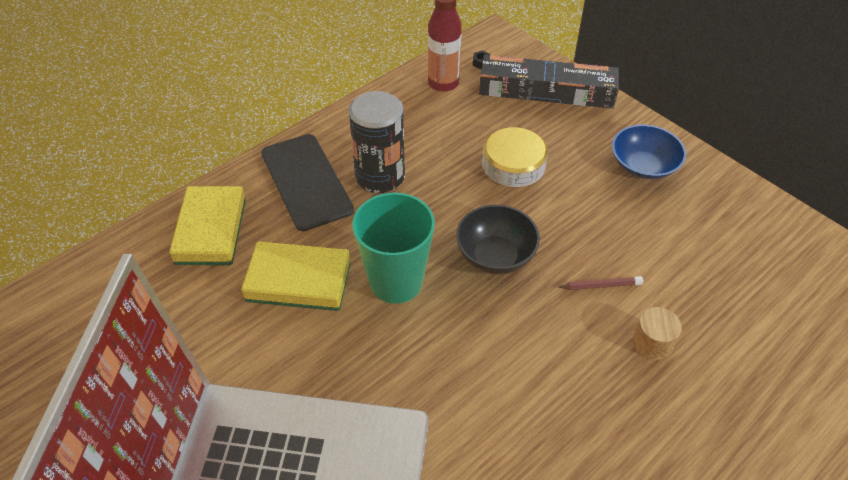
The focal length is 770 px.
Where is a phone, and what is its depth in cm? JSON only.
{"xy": [307, 182], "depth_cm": 100.9}
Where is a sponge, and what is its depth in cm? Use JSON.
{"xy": [208, 225], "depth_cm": 94.0}
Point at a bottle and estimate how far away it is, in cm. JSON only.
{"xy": [444, 46], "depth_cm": 107.5}
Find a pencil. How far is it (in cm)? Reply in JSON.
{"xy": [602, 283], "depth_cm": 90.4}
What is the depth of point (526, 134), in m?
1.028
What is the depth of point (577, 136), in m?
1.076
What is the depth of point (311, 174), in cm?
101.8
